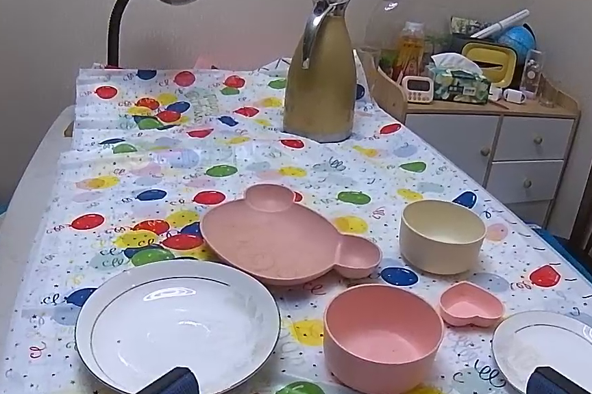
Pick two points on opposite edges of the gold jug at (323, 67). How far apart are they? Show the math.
Real size: about 12.5 cm
Opposite edges: (290, 64), (356, 71)
Apparent size = sqrt((356 - 290)^2 + (71 - 64)^2) = 66 px
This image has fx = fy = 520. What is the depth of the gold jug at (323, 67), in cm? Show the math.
Distance from the camera = focal length * real size / apparent size = 520 * 12.5 / 66 = 98.5 cm
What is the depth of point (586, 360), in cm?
53.0
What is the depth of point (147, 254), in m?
0.599
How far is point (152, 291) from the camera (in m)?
0.522
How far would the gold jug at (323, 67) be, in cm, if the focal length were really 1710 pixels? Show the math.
Distance from the camera = focal length * real size / apparent size = 1710 * 12.5 / 66 = 323.9 cm
